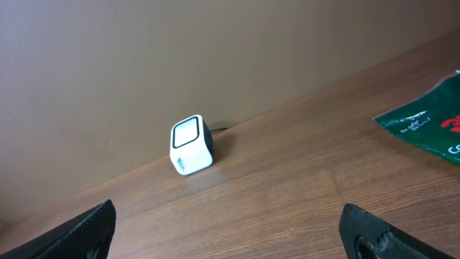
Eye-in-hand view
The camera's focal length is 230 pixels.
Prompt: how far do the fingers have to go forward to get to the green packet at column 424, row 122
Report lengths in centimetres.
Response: 21.8 centimetres

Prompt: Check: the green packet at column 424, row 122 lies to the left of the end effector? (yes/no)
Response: No

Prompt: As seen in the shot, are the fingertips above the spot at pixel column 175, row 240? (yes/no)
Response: Yes

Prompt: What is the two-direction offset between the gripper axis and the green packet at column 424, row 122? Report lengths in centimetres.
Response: 26.4 centimetres to the right / 5.1 centimetres down

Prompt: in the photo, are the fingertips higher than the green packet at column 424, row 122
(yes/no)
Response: No

